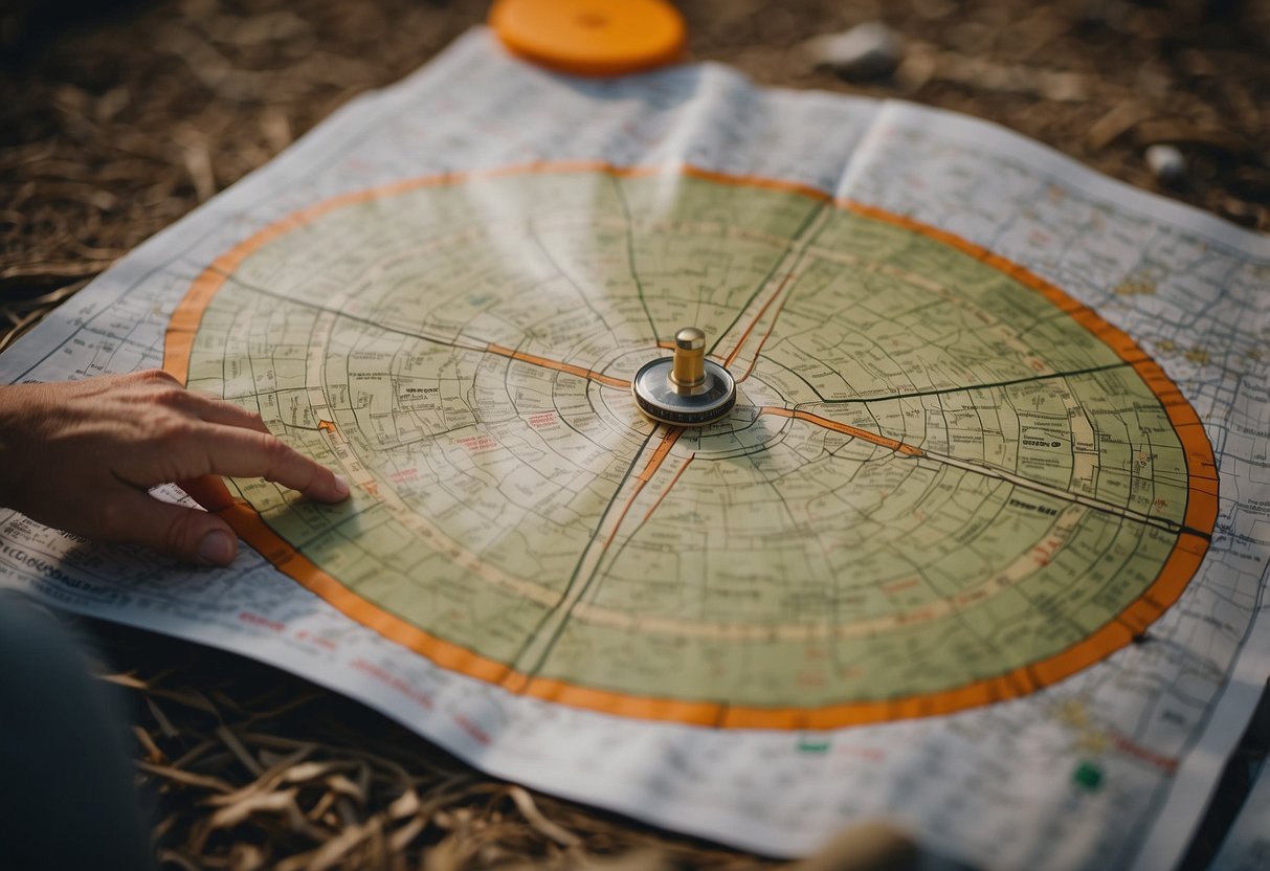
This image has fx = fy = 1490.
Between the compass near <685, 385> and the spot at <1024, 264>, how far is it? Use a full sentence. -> The distance separating the spot at <1024, 264> and the compass near <685, 385> is roughly 257 mm.
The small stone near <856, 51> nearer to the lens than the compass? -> Nope
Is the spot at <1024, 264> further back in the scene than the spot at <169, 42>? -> Nope
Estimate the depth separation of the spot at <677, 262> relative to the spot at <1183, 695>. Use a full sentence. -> Along the optical axis, the spot at <677, 262> lies beyond the spot at <1183, 695> by 212 mm.
